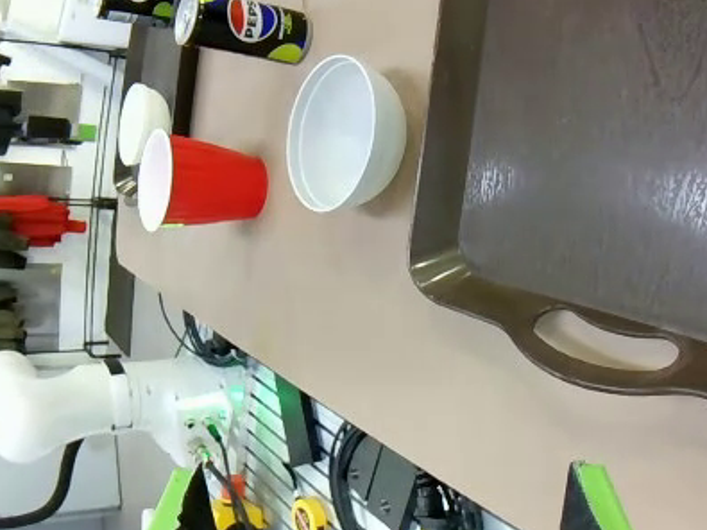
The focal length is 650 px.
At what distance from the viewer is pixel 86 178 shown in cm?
364.1

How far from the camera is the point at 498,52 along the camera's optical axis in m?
0.381

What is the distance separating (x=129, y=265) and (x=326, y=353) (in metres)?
0.599

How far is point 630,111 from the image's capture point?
30.5cm

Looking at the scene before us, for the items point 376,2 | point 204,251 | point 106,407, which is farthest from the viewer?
point 106,407

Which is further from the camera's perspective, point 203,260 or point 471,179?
point 203,260

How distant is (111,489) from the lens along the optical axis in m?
4.236

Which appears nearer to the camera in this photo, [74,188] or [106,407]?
[106,407]

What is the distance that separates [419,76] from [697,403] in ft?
0.943

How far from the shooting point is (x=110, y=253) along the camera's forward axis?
3.820 m

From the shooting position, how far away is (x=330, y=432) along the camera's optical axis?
0.799 metres

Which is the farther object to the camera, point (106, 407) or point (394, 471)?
point (106, 407)

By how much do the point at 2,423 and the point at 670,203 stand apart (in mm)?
885

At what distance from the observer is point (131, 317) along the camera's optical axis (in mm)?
3999

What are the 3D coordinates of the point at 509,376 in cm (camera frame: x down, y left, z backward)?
(6.6, -9.3, -37.5)

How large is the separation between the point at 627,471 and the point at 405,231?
226 mm

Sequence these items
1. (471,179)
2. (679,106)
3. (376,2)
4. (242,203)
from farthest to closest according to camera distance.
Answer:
(242,203) → (376,2) → (471,179) → (679,106)

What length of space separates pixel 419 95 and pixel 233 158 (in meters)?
0.236

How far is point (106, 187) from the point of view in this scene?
372.3cm

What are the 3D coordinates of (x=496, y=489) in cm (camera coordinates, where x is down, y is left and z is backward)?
(13.8, -8.8, -37.8)

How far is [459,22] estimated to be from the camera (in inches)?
15.33

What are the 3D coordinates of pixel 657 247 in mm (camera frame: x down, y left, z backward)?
(-9, -148, -293)

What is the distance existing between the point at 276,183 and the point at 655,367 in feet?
1.357
